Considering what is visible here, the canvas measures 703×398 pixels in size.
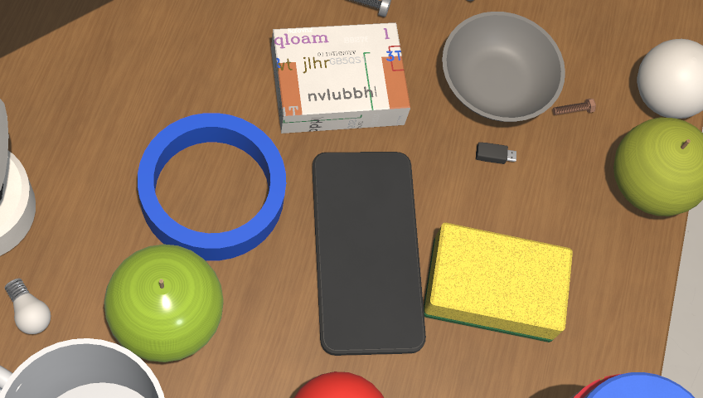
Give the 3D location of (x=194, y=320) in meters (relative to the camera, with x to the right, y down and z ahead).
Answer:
(-0.093, 0.072, 0.644)

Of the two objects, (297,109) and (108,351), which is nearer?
(108,351)

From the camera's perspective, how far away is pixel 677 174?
0.717m

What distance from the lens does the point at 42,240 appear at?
711mm

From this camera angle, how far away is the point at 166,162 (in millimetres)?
739

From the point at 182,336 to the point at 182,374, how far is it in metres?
0.055

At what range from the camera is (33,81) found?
753mm

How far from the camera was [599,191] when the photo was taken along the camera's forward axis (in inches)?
30.36

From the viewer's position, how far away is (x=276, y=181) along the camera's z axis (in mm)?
720

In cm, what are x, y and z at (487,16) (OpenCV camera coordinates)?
(9.8, -13.2, 78.6)

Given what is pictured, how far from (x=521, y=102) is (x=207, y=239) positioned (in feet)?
0.820

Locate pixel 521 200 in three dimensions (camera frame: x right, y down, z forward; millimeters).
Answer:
(119, 1, 762)

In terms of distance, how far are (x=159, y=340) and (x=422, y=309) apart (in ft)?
0.576

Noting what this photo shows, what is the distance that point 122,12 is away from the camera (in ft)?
2.565

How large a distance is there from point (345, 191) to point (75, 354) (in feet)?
0.719

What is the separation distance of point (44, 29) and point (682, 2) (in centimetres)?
47.8

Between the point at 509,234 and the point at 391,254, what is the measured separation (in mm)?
86

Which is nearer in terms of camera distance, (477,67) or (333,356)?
(333,356)

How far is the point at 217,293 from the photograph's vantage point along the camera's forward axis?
661mm

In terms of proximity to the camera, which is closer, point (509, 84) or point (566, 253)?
point (566, 253)

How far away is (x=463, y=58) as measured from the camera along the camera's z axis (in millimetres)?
791

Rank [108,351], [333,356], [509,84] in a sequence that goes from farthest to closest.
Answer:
[509,84] > [333,356] > [108,351]

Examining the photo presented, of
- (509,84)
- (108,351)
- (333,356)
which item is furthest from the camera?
(509,84)
